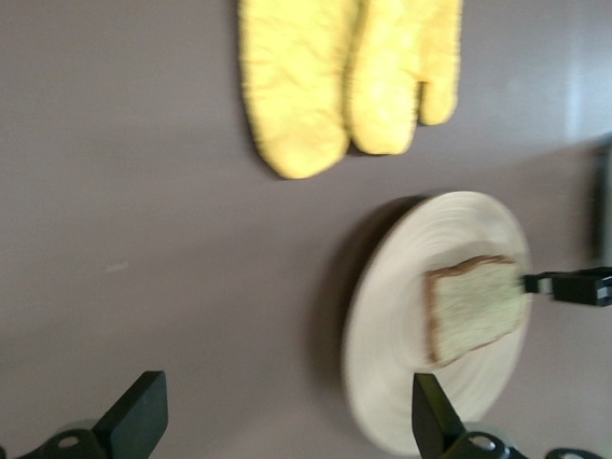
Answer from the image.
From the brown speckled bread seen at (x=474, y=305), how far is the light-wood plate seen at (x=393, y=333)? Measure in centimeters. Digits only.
11.7
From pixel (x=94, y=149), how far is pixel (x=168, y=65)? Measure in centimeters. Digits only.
8.3
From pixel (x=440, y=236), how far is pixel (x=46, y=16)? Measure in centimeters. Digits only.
40.0
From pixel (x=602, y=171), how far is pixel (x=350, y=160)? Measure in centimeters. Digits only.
54.1
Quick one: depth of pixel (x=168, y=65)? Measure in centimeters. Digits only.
31.4
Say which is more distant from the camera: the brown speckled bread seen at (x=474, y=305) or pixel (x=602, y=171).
pixel (x=602, y=171)
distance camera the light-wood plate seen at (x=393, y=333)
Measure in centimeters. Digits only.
45.6
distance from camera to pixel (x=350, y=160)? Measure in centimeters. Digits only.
41.2
